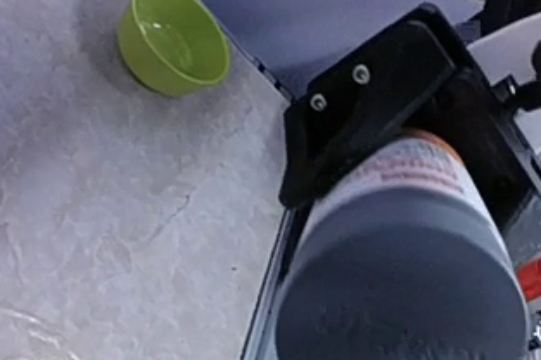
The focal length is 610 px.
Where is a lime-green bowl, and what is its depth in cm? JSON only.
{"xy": [166, 12], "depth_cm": 56.3}
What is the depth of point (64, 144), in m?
0.42
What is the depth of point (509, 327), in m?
0.11
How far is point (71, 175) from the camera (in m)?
0.41
